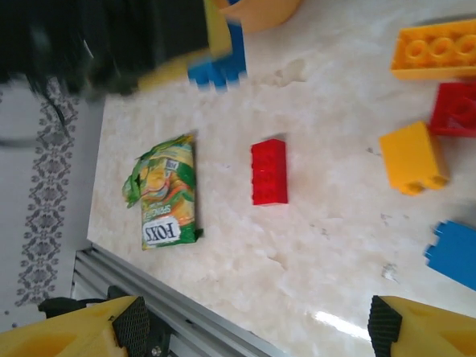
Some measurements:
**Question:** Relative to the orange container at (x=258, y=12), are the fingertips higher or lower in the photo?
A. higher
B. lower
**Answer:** B

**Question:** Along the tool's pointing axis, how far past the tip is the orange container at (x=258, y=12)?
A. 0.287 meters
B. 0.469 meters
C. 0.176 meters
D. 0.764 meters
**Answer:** A

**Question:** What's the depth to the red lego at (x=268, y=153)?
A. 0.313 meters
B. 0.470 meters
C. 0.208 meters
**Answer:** A

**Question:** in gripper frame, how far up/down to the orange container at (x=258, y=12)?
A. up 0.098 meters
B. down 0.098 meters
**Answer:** A

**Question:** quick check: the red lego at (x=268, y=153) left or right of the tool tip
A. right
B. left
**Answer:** A

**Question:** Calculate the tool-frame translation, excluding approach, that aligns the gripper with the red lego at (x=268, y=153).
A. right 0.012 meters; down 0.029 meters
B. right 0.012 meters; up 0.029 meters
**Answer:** A

